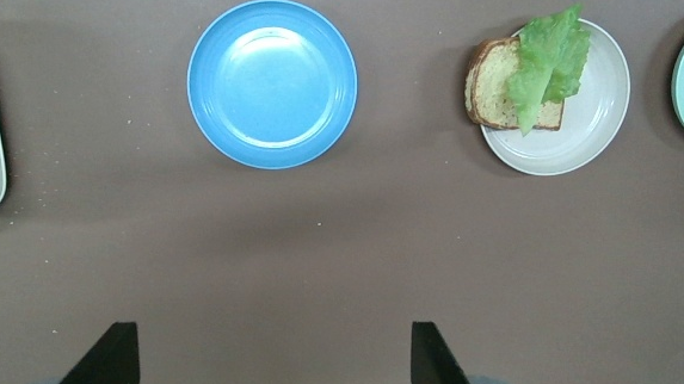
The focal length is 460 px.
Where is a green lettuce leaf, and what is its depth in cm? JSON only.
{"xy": [553, 41], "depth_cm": 52.7}
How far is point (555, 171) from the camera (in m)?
0.597
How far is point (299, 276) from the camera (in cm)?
62.2
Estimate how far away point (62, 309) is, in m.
0.606
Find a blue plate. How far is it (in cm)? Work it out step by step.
Location: (271, 70)
Endpoints: (188, 84), (356, 84)
Size in the image = 356 - 188 = 168 px
Actual size ≈ 19.8 cm
Depth = focal length · actual size / size in the image = 460 · 19.8 / 168 = 54.2 cm
